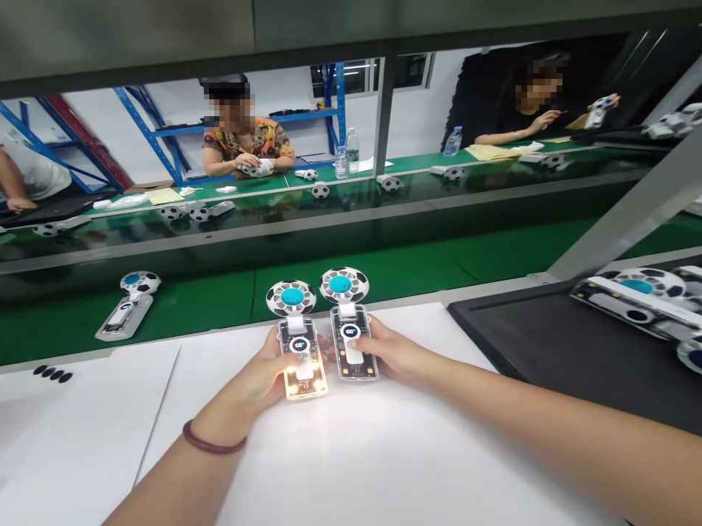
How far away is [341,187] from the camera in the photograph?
1.119 metres

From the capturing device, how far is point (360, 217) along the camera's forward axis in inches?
29.91

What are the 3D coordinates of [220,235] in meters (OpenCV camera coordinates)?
(-0.380, -0.108, 0.621)

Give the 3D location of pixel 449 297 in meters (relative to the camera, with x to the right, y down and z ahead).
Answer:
(0.157, 0.075, 0.407)

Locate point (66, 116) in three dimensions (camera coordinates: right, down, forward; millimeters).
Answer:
(-2904, -1996, 1930)

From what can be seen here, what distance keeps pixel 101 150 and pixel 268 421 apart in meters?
3.992

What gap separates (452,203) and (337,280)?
0.638 m

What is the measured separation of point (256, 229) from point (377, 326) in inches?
21.52

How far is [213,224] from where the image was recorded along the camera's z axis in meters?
0.736

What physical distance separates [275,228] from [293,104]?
9.003 feet

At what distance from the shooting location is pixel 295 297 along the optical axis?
10.89 inches

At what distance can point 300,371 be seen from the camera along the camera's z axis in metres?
0.250

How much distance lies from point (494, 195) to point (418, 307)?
2.198 feet

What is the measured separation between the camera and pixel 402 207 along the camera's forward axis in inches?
30.90

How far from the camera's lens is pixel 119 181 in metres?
2.573

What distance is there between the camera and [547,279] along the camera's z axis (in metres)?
0.453

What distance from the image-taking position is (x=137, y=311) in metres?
0.356
